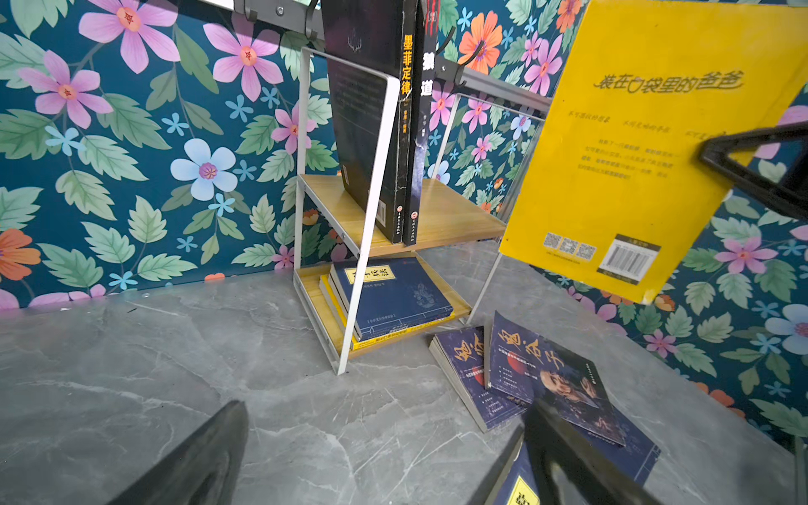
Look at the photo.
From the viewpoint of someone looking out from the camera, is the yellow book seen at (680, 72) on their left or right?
Right.
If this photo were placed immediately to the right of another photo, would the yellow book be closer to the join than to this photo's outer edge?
No.
